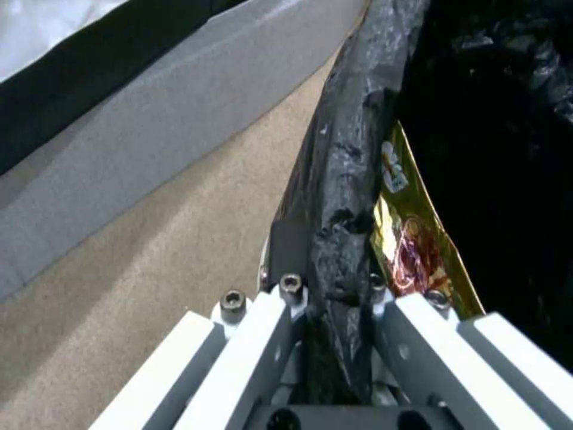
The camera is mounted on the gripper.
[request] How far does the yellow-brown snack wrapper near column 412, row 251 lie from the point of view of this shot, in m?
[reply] The yellow-brown snack wrapper near column 412, row 251 sits about 0.222 m away.
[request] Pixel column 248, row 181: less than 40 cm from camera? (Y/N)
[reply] N.
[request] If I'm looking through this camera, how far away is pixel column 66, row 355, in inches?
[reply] It's about 16.2 in away.
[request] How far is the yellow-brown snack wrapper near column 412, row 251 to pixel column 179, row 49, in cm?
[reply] About 39.7 cm apart.
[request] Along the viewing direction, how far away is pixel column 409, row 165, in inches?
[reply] It's 8.3 in away.
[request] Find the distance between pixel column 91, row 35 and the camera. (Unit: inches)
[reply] It's about 11.5 in away.
